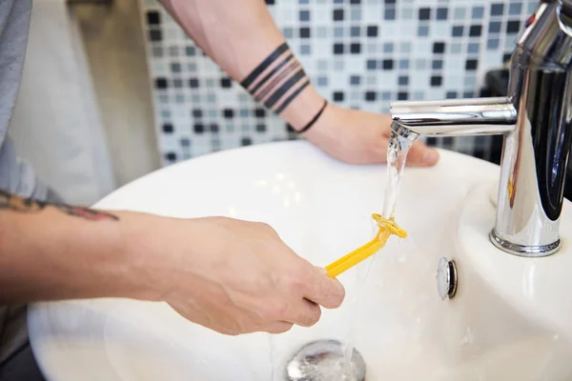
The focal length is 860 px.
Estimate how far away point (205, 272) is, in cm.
57.3
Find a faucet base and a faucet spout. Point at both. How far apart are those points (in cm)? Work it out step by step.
Faucet base: pixel (524, 249), depth ≈ 67.1 cm
Faucet spout: pixel (454, 117), depth ≈ 63.0 cm
Difference in the image plane ≈ 11.8 cm
Depth difference = 67.1 - 63.0 = 4.1 cm
Straight-line distance = sqrt(difference in the image plane^2 + depth difference^2) = sqrt(11.8^2 + 4.1^2) = 12.5 cm
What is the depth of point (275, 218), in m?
0.81
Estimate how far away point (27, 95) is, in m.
0.92
